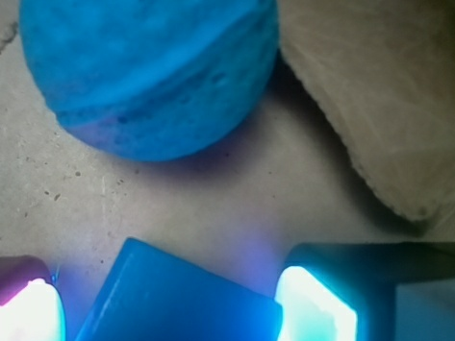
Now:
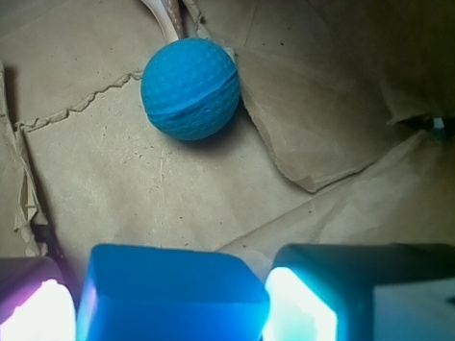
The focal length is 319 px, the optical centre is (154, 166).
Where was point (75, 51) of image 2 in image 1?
out of view
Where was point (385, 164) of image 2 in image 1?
out of view
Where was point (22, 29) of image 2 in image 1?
out of view
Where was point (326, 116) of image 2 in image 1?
[427, 74]
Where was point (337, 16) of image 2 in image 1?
out of view
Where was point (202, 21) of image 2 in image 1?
out of view
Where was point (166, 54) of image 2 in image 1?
out of view
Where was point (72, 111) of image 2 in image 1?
out of view
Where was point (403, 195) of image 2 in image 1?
out of view
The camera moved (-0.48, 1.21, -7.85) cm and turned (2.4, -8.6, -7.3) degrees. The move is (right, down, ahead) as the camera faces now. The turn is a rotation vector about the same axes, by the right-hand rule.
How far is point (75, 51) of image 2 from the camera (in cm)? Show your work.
Match in image 1: out of view, so can't triangulate
Depth by eye ≈ 16.4 cm
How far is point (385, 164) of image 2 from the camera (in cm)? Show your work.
Match in image 1: out of view, so can't triangulate
Depth by eye ≈ 12.2 cm
